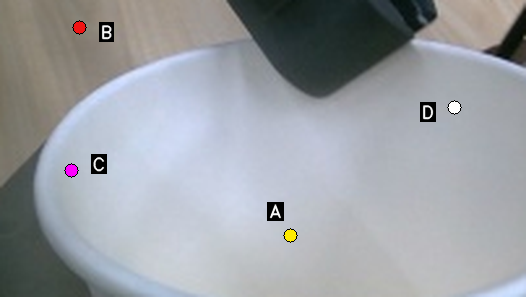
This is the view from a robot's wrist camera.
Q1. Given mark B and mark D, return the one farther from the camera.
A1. mark B

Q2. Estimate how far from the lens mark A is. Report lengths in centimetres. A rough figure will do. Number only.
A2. 11

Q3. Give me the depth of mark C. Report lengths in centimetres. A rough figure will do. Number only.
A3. 8

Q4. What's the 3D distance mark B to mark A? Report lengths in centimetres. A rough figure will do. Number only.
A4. 16

